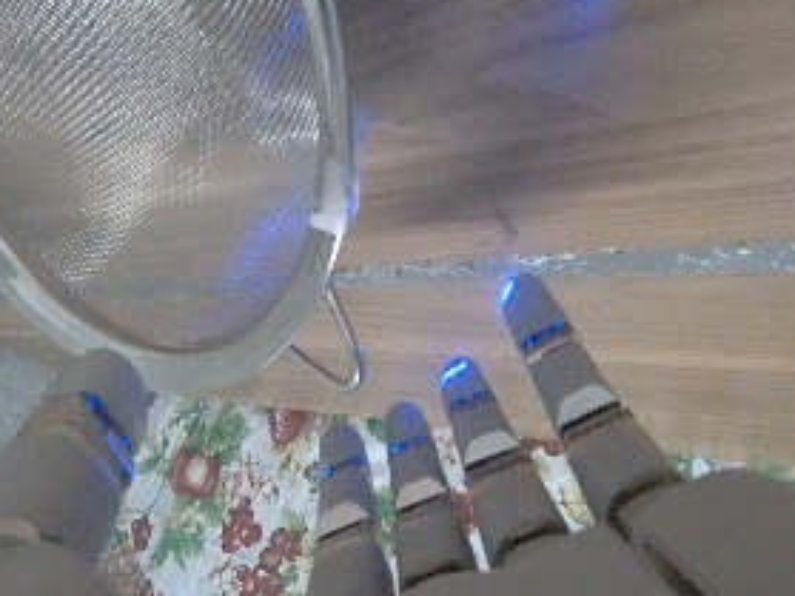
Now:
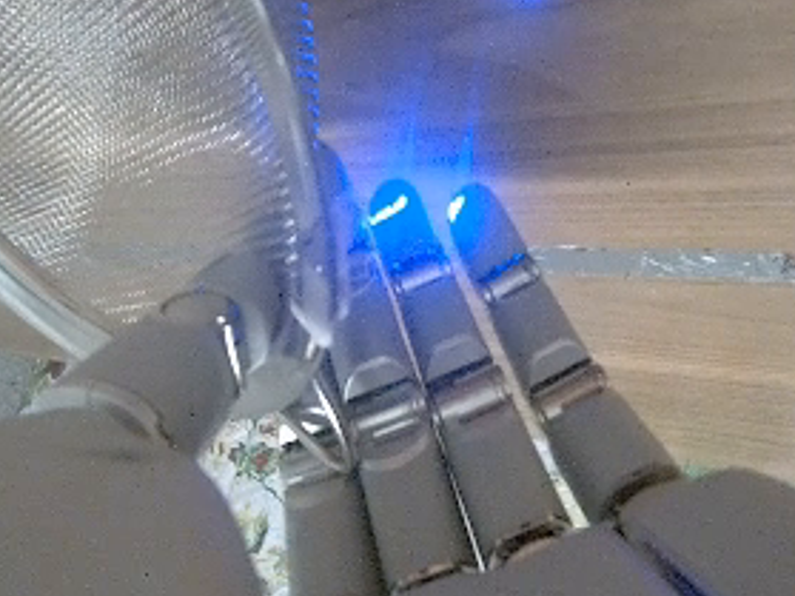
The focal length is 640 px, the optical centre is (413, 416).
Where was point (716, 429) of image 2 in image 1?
[778, 424]
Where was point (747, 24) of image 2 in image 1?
[746, 36]
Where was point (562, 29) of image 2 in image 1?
[581, 56]
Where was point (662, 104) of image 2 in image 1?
[679, 112]
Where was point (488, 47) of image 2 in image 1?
[517, 77]
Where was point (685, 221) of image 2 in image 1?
[715, 217]
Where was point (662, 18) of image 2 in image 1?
[668, 38]
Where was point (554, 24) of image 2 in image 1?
[573, 52]
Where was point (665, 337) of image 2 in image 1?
[712, 333]
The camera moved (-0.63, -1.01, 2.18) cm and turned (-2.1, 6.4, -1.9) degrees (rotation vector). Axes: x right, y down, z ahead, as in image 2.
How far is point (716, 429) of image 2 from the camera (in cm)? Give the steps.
Match in image 1: (778, 424)
Lens distortion: small
Without the rotation = (778, 424) rotated by (2.1, -6.4, 1.9) degrees = (689, 411)
Shift in x = 689 - 716 = -27 px
Pixels from centre = 689 - 413 = 276 px
Depth = (focal length · move right - pixels from centre · move ahead) / shift = (640 · (-0.63) - 276 · 2.18) / (-27) = (-403.2 - 601.68) / (-27) = -1004.88 / (-27) = 37.2 cm
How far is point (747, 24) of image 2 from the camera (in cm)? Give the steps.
Match in image 1: (746, 36)
Lens distortion: small, but non-square pixels can throw off triangulation
Depth ≈ 13.9 cm
